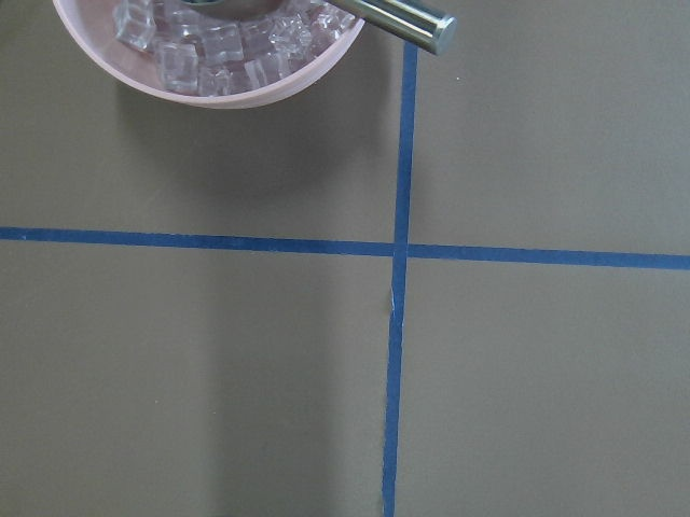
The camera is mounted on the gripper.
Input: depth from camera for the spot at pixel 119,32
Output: about 316 millimetres
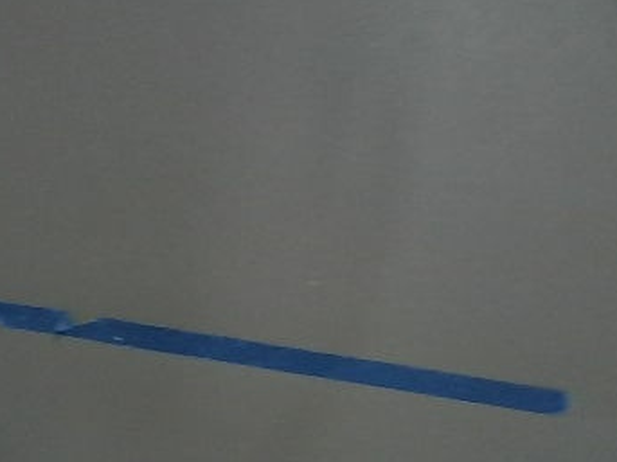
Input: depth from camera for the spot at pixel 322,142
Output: about 345 millimetres
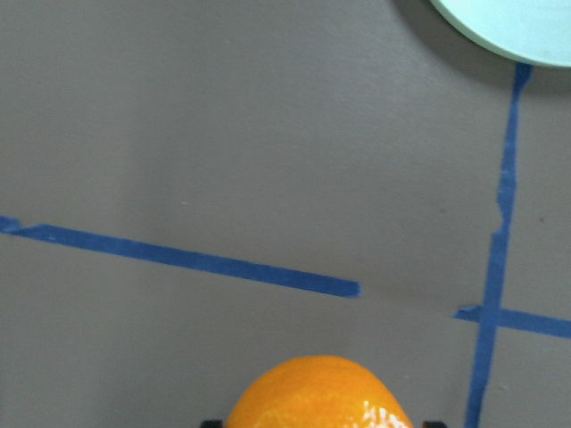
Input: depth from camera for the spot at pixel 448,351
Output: about 225 millimetres
